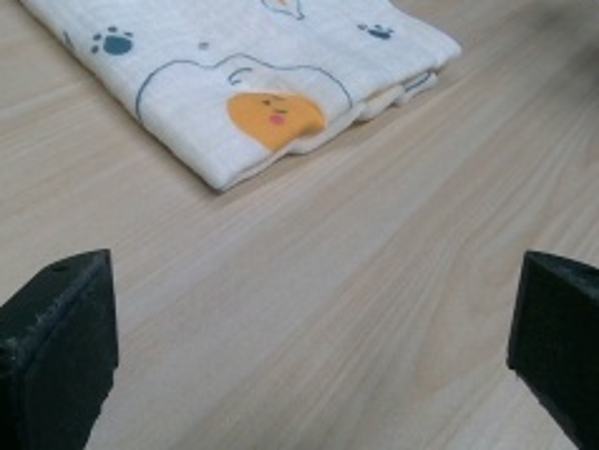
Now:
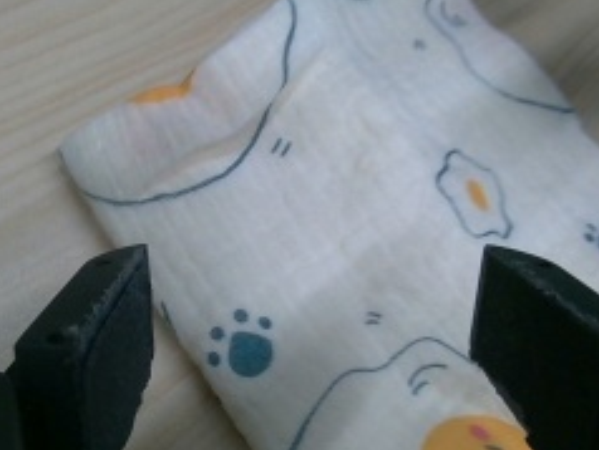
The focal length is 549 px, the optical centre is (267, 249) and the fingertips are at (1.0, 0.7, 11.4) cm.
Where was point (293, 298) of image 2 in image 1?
[150, 28]
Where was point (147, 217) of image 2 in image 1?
out of view
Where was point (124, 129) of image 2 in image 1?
out of view
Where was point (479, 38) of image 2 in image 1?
out of view
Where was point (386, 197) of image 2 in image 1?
out of view
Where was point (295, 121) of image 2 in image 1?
out of view
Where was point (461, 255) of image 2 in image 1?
[261, 15]
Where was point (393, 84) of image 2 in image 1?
out of view
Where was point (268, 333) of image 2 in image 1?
[130, 38]
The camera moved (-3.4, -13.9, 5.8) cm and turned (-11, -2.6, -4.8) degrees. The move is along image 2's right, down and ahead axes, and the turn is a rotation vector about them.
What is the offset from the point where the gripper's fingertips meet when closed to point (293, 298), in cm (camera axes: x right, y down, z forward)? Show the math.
Same point in image 1: (150, 28)
Lens distortion: small
With the camera's turn undone = (150, 28) rotated by (11, 2.6, 4.8) degrees = (190, -113)
Disparity in y = -113 - 298 = -411 px
Pixels from centre = -113 - 249 = -362 px
Depth = (focal length · move down - pixels from centre · move ahead) / disparity = (549 · (-13.9) - (-362) · 5.8) / (-411) = (-7631.1 - (-2099.6)) / (-411) = -5531.5 / (-411) = 13.5 cm
Right of the camera = (x - centre x) · depth / focal length = (293 - 267) · 13.5 / 549 = 0.6 cm
Down from the camera = (y - centre y) · depth / focal length = (298 - 249) · 13.5 / 549 = 1.2 cm
Offset = (right, down, depth) - fingertips = (0.6, 1.2, 13.5) - (1.0, 0.7, 11.4) = (-0.4, 0.5, 2.1) cm
Is that point where the fingertips would close? no
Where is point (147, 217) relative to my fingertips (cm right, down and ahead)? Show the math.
Same point in image 1: out of view, so can't triangulate
Depth by eye ≈ 13.4 cm
Right of the camera = (x - centre x) · depth / focal length = (147 - 267) · 13.4 / 549 = -2.9 cm
Down from the camera = (y - centre y) · depth / focal length = (217 - 249) · 13.4 / 549 = -0.8 cm
Offset = (right, down, depth) - fingertips = (-2.9, -0.8, 13.4) - (1.0, 0.7, 11.4) = (-3.9, -1.5, 2.0) cm
Is that point where the fingertips would close? no
